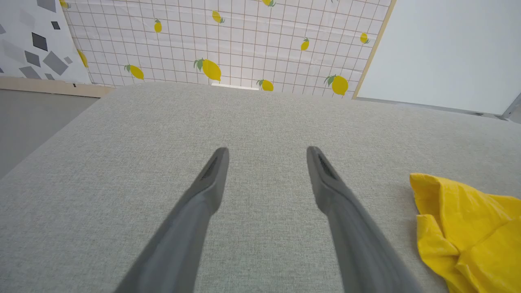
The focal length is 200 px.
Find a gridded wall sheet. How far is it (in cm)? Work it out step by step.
Pixel: (290, 46)
Edges: (78, 48), (372, 48)
Apparent size = 372 - 78 = 294 px
True size: about 123.8 cm
Depth = focal length * true size / apparent size = 200 * 123.8 / 294 = 84.2 cm
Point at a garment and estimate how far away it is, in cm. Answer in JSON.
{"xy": [469, 219], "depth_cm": 18.8}
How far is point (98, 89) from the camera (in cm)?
93.3
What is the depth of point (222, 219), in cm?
18.2
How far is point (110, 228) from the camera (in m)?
0.170
